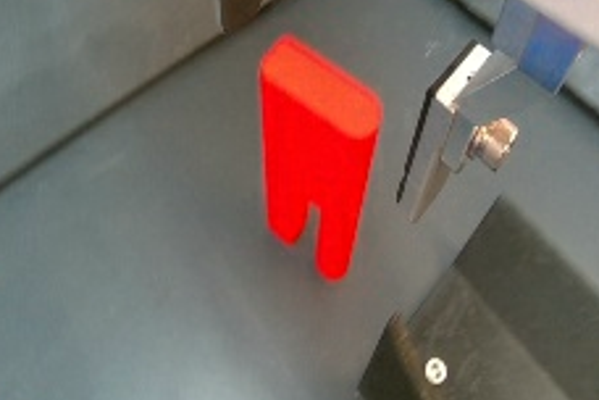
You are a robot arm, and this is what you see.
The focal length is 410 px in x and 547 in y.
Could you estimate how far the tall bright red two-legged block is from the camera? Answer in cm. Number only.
16.3
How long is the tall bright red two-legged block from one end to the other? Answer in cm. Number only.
10.2
